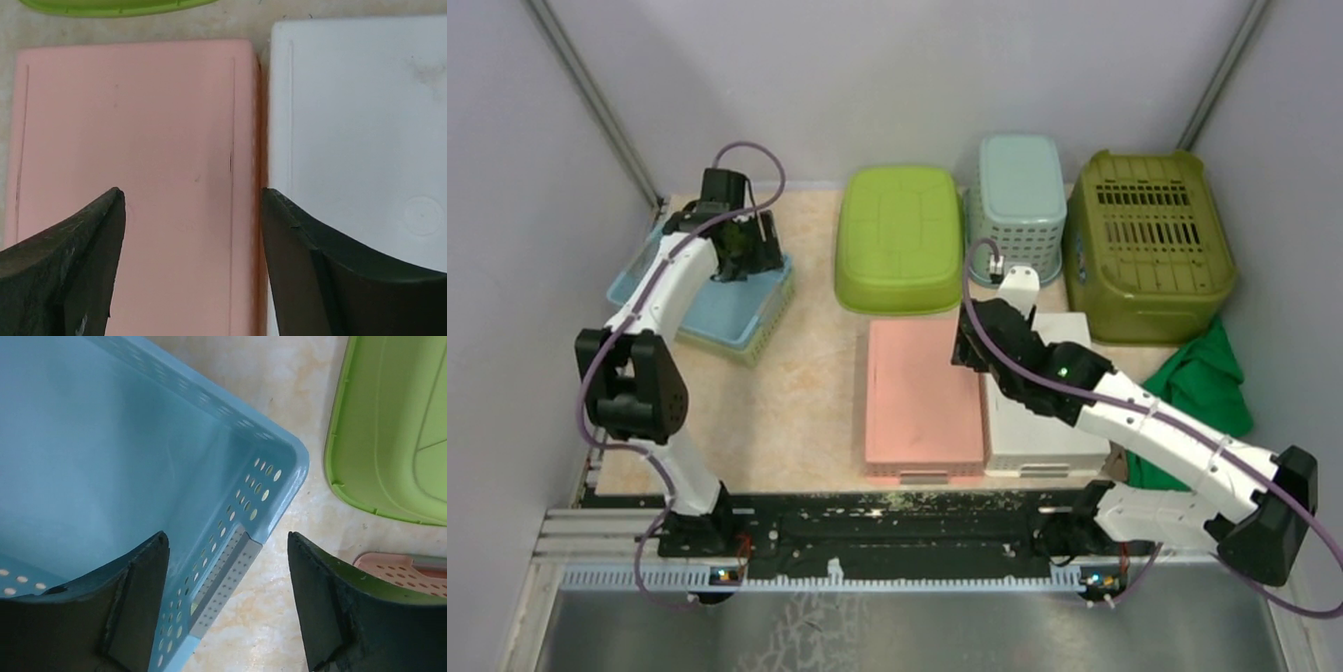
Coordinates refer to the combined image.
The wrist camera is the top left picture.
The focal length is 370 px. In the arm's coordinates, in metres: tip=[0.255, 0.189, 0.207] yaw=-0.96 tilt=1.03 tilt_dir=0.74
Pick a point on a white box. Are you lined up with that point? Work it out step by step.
White box: at (374, 122)
Where the gripper would land if it went straight down: (229, 197)
Offset right in the image ~ 0.096 m
Offset up in the image ~ 0.049 m
Image right, in the arm's axes = (cos(yaw), sin(yaw)) = (cos(-0.96), sin(-0.96)) = (0.574, -0.819)
Image up, in the arm's axes = (-sin(yaw), cos(yaw)) = (0.819, 0.574)
Move = offset right * image right + offset up * image up = 0.096 * (0.574, -0.819) + 0.049 * (0.819, 0.574) = (0.095, -0.050) m
Target = tip + move = (0.255, 0.189) + (0.095, -0.050) = (0.350, 0.139) m
Length of the move = sqrt(0.095**2 + (-0.050)**2) = 0.107 m
Lined up (within 0.02 m)? 0.107 >= 0.02, so no
